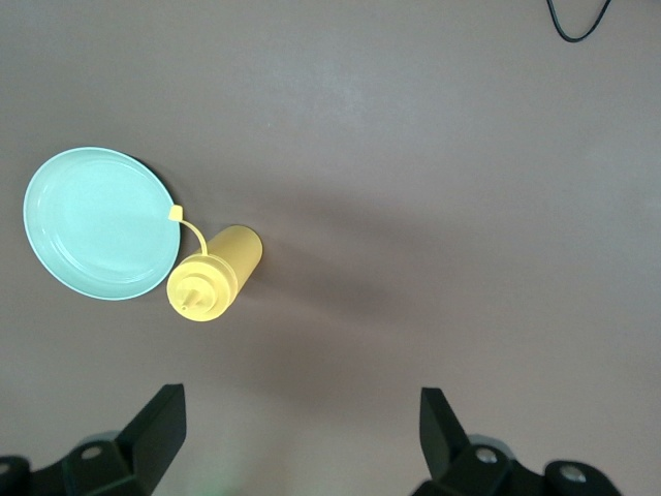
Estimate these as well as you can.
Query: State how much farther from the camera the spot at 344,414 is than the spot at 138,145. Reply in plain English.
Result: The depth offset of the spot at 344,414 relative to the spot at 138,145 is 10.0 cm.
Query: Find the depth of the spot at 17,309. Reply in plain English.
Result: The camera is separated from the spot at 17,309 by 56.7 cm.
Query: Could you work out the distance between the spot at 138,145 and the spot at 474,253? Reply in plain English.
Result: Measured point to point, the spot at 138,145 and the spot at 474,253 are 45.8 cm apart.
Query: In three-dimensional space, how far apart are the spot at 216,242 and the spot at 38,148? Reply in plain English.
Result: Going straight from the spot at 216,242 to the spot at 38,148 covers 28.3 cm.
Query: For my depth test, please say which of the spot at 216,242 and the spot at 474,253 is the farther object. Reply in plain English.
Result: Out of the spot at 216,242 and the spot at 474,253, the one further from the camera is the spot at 474,253.
